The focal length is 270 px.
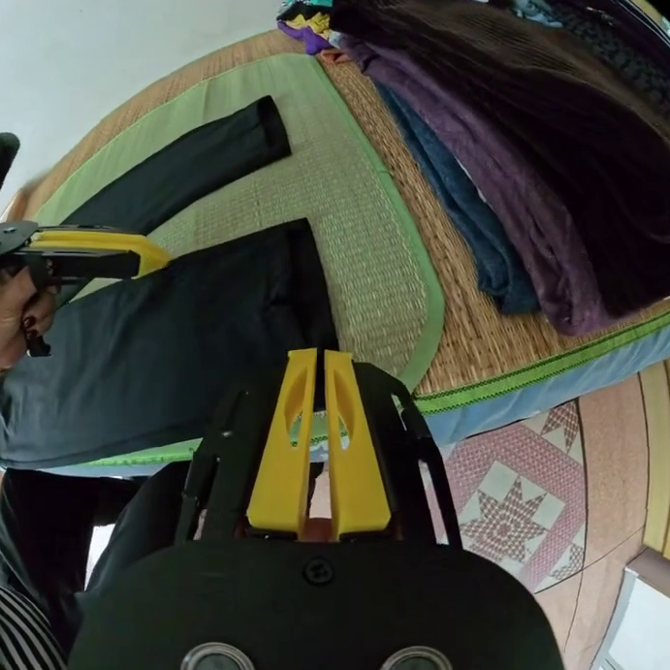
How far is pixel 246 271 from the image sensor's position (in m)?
0.297

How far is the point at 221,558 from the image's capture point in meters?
0.041

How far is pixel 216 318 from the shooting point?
0.933 ft

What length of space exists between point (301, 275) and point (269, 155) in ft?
0.752

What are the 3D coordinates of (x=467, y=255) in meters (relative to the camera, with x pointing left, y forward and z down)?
(-0.142, 0.269, -0.087)

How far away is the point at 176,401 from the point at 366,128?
0.452 meters

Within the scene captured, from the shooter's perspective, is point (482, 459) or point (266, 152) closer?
point (266, 152)

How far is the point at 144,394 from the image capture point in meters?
0.277

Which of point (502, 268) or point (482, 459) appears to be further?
point (482, 459)

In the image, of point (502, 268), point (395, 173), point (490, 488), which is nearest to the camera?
point (502, 268)

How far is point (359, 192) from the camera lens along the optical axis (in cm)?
31.1

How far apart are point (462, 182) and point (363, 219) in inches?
4.65

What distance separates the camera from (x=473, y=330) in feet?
0.802

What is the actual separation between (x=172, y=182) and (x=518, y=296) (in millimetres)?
533

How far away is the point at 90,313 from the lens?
1.122 feet

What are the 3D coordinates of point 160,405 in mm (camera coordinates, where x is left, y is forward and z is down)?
(202, 269, 78)

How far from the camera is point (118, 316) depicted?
1.056 ft

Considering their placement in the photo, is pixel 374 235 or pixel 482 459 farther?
pixel 482 459

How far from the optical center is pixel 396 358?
0.814ft

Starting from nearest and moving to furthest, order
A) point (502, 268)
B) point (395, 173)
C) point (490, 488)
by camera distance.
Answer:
point (502, 268), point (395, 173), point (490, 488)

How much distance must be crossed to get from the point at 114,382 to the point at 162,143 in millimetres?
515

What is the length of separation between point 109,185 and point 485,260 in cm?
75.4

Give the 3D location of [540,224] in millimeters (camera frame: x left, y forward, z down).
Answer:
(-163, 174, -91)
